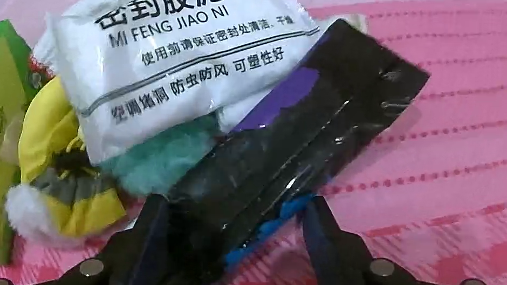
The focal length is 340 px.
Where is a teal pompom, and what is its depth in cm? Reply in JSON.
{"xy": [154, 165], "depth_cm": 12.3}
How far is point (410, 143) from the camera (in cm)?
13.2
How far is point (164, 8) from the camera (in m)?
0.125
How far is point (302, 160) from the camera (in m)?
0.116
